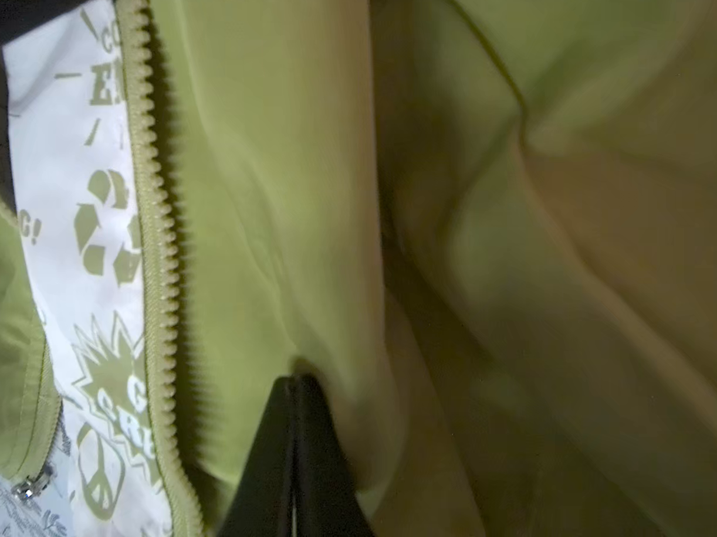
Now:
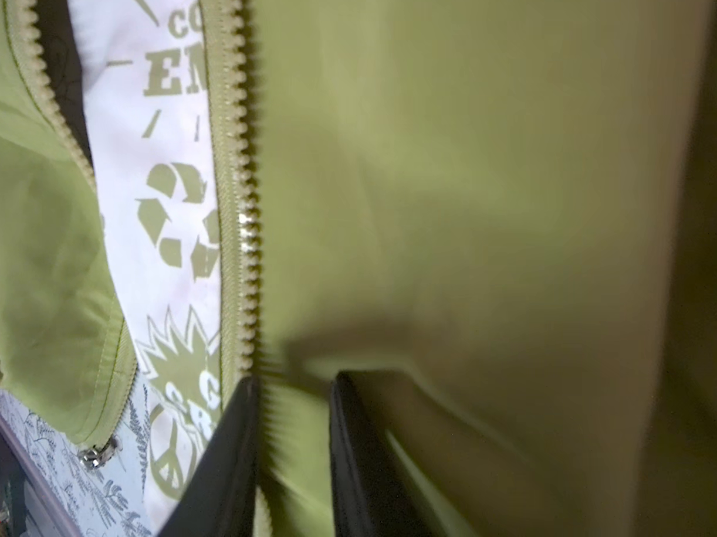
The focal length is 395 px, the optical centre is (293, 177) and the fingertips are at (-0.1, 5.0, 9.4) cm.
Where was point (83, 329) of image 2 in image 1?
[3, 354]
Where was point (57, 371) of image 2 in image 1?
out of view
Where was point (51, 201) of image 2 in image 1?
out of view
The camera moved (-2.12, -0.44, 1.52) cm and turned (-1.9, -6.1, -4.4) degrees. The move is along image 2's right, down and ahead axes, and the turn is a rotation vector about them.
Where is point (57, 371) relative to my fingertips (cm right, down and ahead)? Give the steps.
In image 1: out of view, so can't triangulate
Depth ≈ 18.2 cm
Right of the camera ≈ -10.9 cm
Down from the camera ≈ 8.4 cm
Offset = (right, down, depth) − fingertips = (-10.9, 8.4, 18.2) − (-0.1, 5.0, 9.4) = (-10.8, 3.4, 8.8) cm
Is that point where the fingertips would close? no
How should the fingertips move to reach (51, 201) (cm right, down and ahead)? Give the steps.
In image 1: out of view, so can't triangulate
Depth ≈ 16.3 cm
Right of the camera = (x − centre x) × depth ÷ focal length = (51 − 293) × 16.3 ÷ 395 = -10.0 cm
Down from the camera = (y − centre y) × depth ÷ focal length = (201 − 177) × 16.3 ÷ 395 = 1.0 cm
Offset = (right, down, depth) − fingertips = (-10.0, 1.0, 16.3) − (-0.1, 5.0, 9.4) = (-9.9, -4.0, 6.9) cm
Is that point where the fingertips would close? no
